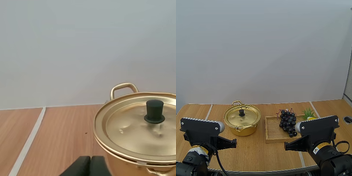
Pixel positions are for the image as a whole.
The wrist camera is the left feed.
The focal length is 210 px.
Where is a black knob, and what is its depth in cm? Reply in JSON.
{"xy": [155, 111], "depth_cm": 27.1}
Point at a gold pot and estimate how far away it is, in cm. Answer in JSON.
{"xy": [153, 173], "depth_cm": 22.9}
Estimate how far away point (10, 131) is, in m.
0.41
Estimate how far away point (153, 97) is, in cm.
35.1
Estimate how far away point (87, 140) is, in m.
0.38
